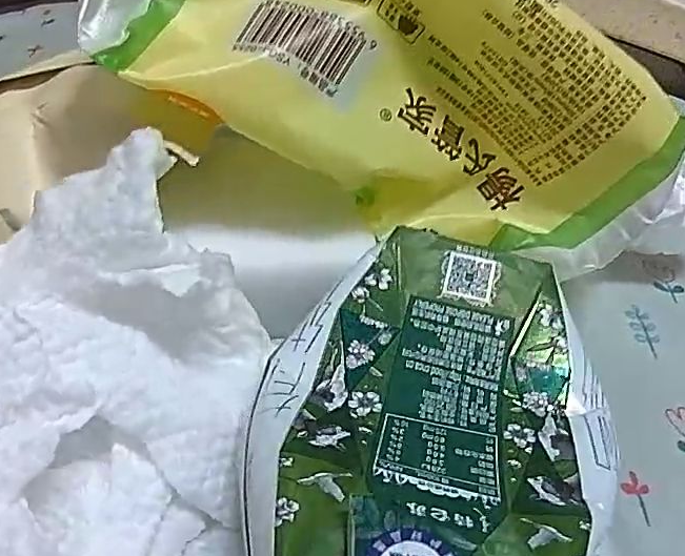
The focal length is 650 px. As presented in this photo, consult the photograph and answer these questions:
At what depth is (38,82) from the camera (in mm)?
189

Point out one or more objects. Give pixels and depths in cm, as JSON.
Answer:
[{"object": "crushed green-and-white drink carton", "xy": [432, 448], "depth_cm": 10.8}, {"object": "crumpled white paper towel", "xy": [64, 427], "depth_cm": 12.3}, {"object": "yellow-and-green plastic food bag", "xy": [401, 59], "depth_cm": 17.2}]

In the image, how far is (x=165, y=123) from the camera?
16.0 centimetres

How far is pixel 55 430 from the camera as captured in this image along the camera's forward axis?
0.122m

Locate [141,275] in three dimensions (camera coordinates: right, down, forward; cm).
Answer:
(-4.3, -0.2, 13.6)

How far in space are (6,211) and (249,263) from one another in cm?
7.8

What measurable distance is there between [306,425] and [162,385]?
0.129 feet

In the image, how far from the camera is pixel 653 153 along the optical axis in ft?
0.552

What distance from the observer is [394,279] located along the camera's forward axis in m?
0.142

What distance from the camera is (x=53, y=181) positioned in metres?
0.179

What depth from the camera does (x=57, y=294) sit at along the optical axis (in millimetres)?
133

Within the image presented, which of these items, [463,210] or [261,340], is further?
[463,210]

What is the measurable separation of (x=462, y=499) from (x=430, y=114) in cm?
11.5

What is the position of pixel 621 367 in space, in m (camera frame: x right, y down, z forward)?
(0.093, 0.027, 0.202)

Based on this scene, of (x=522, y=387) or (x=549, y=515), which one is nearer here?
(x=549, y=515)

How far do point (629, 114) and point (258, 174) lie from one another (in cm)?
10.6

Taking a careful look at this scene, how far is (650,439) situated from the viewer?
181 millimetres

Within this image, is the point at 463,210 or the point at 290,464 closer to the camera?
the point at 290,464
